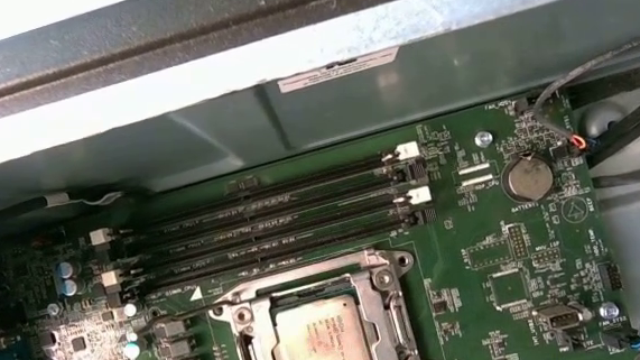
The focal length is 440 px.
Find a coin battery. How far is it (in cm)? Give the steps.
Position in the image: (525, 176)
Endpoints: (502, 177), (554, 177)
Size in the image = 554 - 502 = 52 px
Physical size ≈ 2.3 cm
Distance = focal length · physical size / size in the image = 440 · 2.3 / 52 = 19.5 cm
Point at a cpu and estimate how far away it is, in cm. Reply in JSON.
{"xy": [323, 340], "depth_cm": 20.9}
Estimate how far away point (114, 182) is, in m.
0.19
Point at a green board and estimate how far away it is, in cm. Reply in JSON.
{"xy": [522, 278], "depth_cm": 21.1}
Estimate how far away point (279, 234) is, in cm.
21.6
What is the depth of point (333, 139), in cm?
20.9
